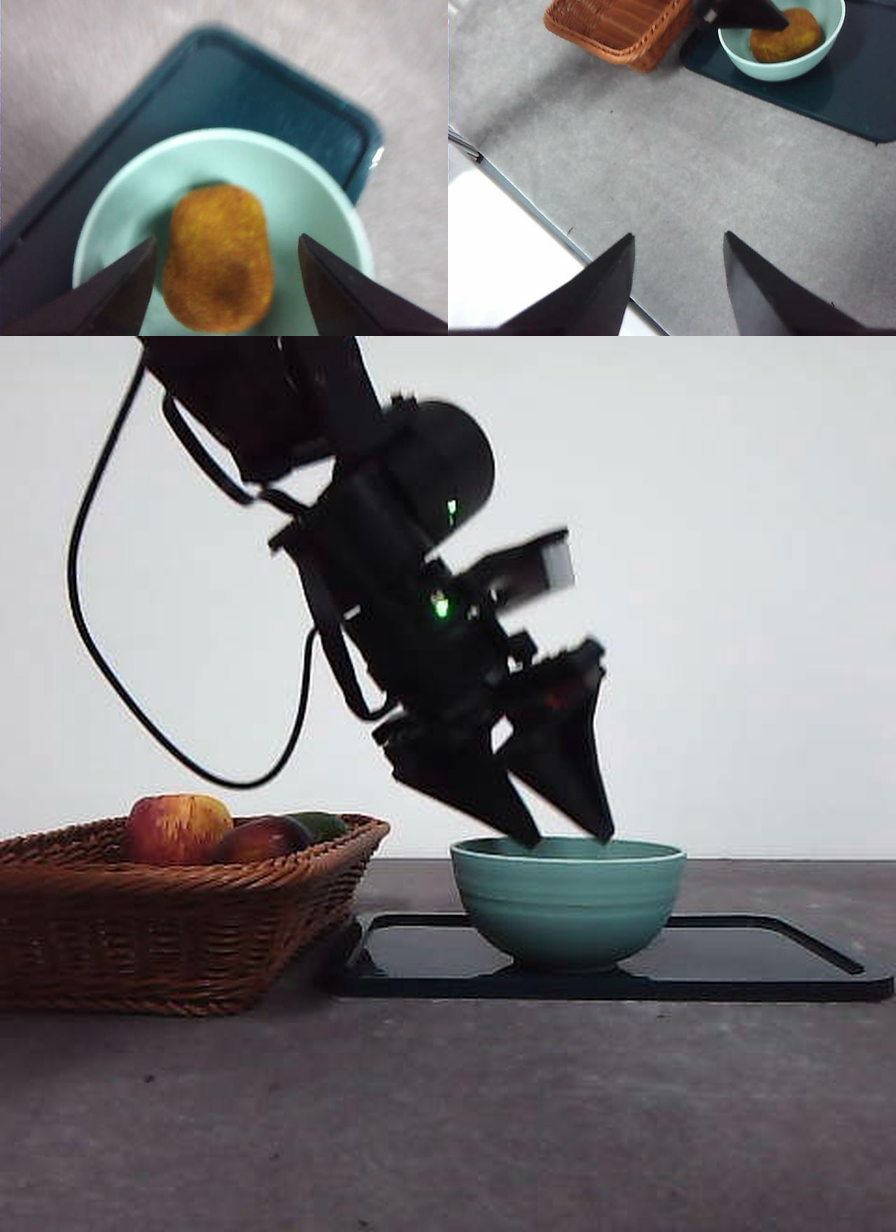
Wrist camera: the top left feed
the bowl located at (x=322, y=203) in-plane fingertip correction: 44 mm to the right, then 1 mm up.
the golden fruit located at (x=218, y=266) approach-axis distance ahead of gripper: 15 mm.
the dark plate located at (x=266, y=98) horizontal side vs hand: Right.
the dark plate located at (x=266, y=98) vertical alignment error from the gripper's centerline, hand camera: 38 mm up.
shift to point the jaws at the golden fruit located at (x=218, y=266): 6 mm to the left, then 22 mm down.
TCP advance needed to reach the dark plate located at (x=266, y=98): 131 mm.
